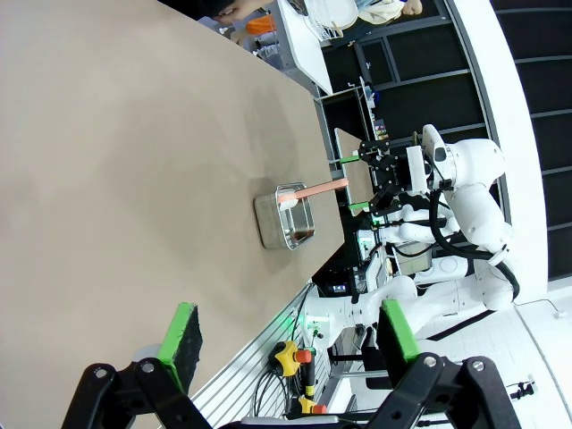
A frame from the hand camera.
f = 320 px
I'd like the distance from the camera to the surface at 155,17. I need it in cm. It's 41.6 centimeters away.
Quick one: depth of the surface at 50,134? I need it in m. About 0.254 meters from the camera.
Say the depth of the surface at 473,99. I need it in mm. Estimated at 3955 millimeters.
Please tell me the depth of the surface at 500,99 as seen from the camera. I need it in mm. Roughly 3652 millimeters from the viewpoint.
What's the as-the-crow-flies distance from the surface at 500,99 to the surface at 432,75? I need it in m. Roughly 1.075 meters in a straight line.
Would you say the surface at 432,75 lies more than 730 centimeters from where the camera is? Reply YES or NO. NO
